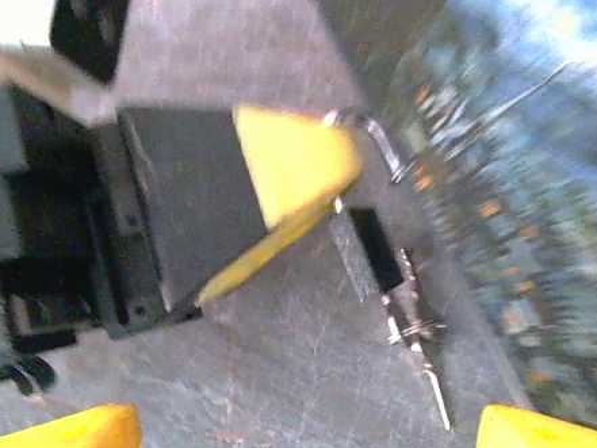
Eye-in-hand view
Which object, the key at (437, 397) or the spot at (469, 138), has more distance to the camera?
The key at (437, 397).
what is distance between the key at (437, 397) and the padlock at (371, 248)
2.5 in.
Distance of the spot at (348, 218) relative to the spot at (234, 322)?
3.8 in.
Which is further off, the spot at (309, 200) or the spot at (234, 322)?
The spot at (234, 322).
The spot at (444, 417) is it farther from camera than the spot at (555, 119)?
Yes.
